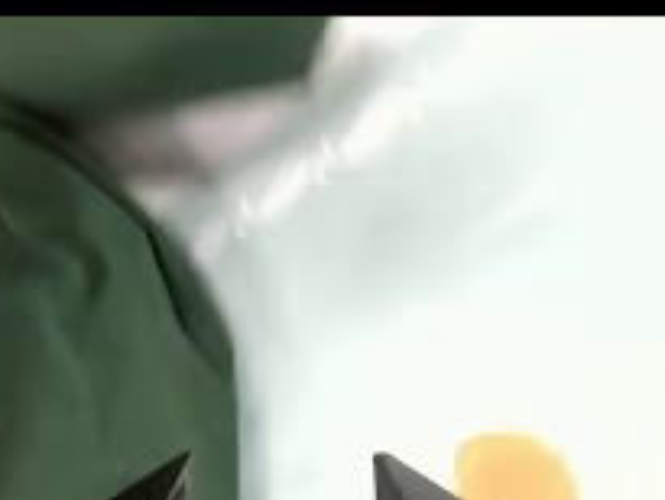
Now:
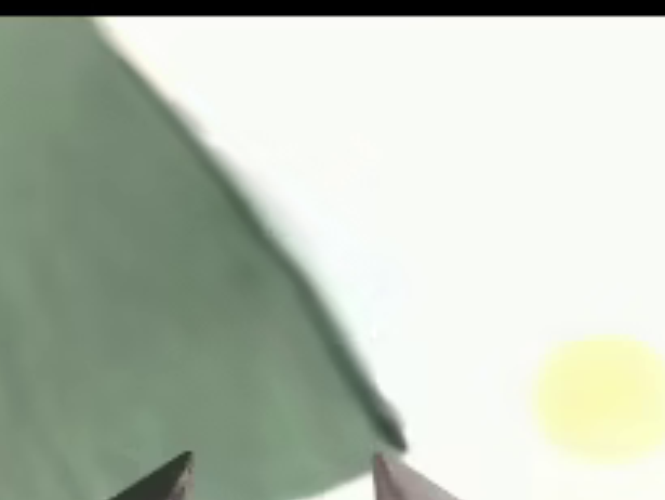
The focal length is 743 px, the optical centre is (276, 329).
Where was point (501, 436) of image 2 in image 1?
out of view
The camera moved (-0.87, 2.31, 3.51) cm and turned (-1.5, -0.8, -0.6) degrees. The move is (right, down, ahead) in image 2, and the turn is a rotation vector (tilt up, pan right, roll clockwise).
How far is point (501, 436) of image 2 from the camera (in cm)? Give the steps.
Match in image 1: out of view, so can't triangulate
Estimated depth ≈ 22.3 cm
